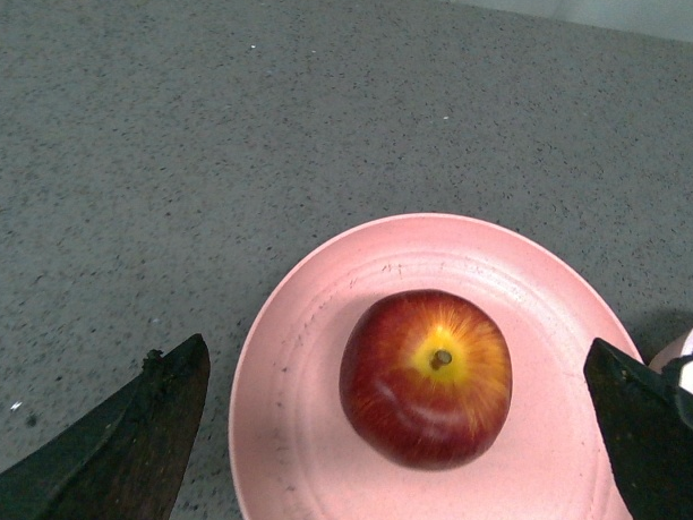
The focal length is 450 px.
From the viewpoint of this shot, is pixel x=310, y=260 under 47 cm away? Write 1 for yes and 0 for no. 1
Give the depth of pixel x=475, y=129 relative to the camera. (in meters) About 0.353 m from the camera.
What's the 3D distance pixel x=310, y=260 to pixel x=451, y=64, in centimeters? Looks like 24.3 cm.
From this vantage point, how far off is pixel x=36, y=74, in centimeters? 32.0 cm, roughly.
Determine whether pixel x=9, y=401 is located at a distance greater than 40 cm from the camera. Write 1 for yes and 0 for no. 0
